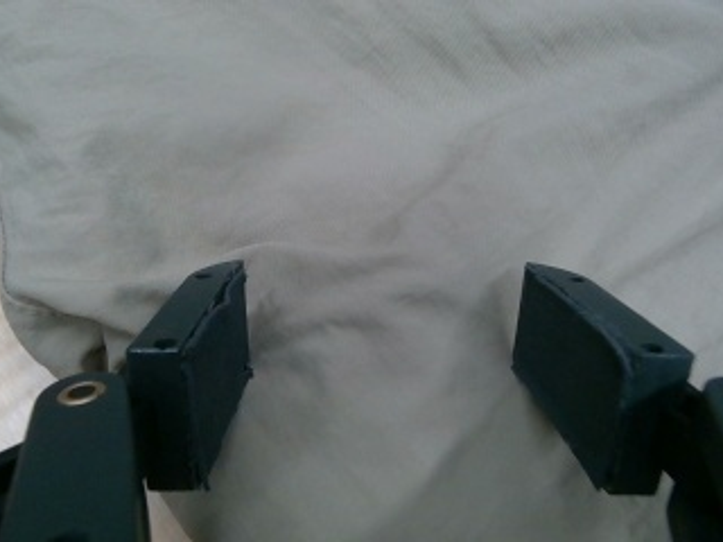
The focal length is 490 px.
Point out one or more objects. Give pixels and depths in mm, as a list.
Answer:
- cloth [398, 170]: 118 mm

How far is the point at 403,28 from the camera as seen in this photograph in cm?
14.0

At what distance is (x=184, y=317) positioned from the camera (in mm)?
73

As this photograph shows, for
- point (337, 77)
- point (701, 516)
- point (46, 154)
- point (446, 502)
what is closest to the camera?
point (701, 516)

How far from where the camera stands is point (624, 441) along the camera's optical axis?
7.0cm

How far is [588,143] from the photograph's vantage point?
129mm

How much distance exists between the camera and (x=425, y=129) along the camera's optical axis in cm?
12.7

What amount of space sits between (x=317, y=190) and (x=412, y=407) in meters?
0.052

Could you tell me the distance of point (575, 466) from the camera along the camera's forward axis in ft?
0.301

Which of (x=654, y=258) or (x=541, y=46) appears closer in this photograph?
(x=654, y=258)

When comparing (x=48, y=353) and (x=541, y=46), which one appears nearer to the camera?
(x=48, y=353)

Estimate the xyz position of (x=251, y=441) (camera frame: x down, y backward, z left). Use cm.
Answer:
(3.2, -9.0, 2.0)

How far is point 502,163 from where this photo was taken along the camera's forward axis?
0.402 ft

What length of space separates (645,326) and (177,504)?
0.265ft

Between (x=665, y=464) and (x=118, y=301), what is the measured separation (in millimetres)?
96

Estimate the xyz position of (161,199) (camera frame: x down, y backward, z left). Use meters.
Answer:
(-0.016, -0.108, 0.045)

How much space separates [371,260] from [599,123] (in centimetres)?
7.6

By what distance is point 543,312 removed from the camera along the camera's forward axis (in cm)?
8.9
